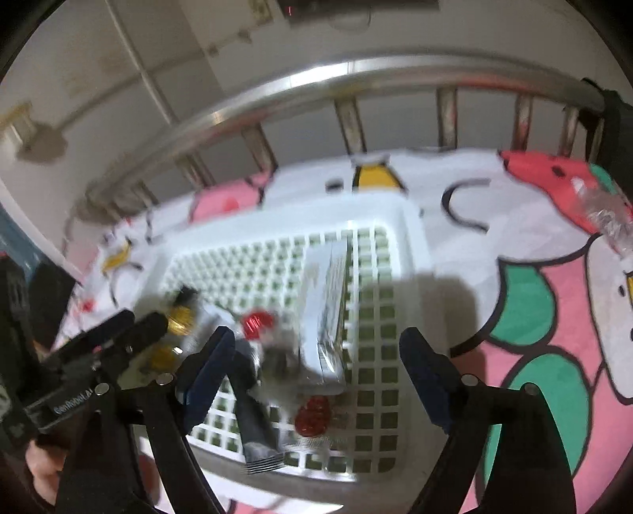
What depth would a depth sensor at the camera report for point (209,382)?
0.078 m
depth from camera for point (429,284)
0.146 m
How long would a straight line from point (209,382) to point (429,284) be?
0.137 m
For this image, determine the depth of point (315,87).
0.239 m
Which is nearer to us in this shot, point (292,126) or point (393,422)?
point (393,422)
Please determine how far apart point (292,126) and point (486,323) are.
0.322 m
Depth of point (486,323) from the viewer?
0.146 m
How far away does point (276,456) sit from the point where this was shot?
0.120 m
